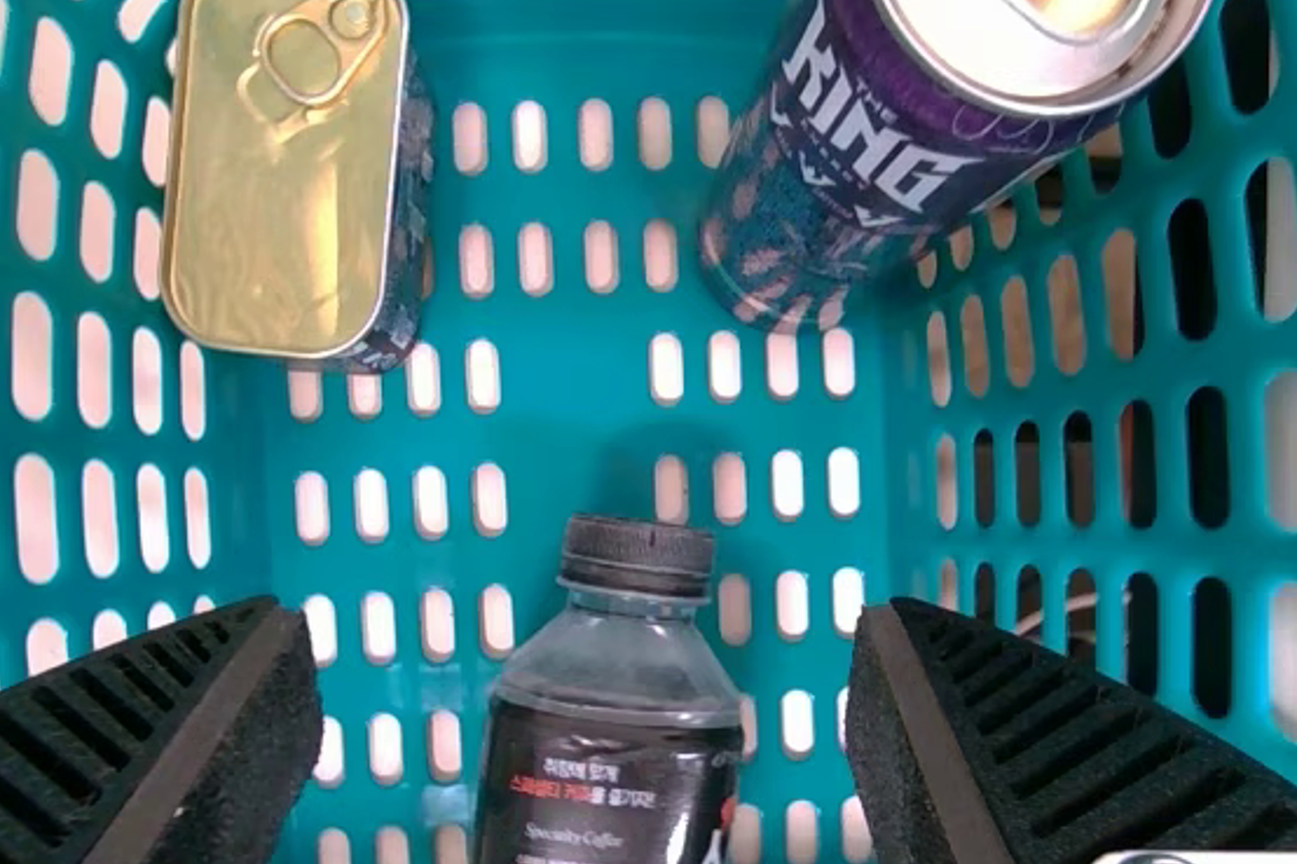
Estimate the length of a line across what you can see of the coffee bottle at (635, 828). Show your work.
True size ≈ 6.2 cm
Edges: (476, 808), (727, 840)
Size in the image = sqrt((727 - 476)^2 + (840 - 808)^2) = 253 px
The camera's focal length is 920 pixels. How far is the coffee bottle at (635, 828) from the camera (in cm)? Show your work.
Distance = focal length * true size / size in the image = 920 * 6.2 / 253 = 22.5 cm
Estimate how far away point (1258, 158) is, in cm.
14.5
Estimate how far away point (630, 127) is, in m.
0.28
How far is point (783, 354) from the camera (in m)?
0.28
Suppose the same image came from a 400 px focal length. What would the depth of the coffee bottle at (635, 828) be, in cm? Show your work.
Distance = focal length * true size / size in the image = 400 * 6.2 / 253 = 9.8 cm
